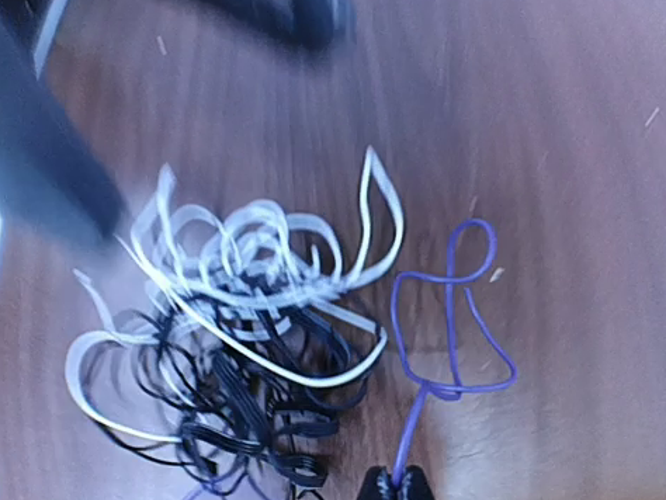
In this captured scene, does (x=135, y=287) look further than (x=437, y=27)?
No

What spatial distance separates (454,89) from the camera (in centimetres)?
25.5

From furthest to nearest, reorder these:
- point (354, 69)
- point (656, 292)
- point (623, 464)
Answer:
point (354, 69)
point (656, 292)
point (623, 464)

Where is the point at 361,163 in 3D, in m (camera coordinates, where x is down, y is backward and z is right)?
(-0.045, -0.245, 0.015)

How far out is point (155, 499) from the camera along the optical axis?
0.673ft

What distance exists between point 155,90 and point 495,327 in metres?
0.24

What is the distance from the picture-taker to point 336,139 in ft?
0.82

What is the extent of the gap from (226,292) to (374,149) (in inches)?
4.16

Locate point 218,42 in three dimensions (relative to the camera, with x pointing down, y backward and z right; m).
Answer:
(-0.129, -0.275, -0.074)

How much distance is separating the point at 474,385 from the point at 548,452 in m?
0.05

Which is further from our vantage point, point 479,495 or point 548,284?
point 548,284

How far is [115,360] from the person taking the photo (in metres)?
0.23

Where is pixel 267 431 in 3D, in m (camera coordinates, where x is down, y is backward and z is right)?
(0.071, -0.178, -0.027)

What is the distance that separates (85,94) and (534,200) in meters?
0.28

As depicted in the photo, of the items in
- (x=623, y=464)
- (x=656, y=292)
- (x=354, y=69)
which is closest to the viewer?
(x=623, y=464)

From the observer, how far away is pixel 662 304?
0.697 ft

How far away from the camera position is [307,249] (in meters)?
0.23

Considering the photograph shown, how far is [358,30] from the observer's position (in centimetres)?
27.1

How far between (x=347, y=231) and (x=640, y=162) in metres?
0.18

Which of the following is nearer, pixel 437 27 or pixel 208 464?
pixel 208 464

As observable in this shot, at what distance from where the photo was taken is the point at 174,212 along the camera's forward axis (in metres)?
0.24

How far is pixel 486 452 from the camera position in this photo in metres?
0.20

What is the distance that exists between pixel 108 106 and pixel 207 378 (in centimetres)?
17.9
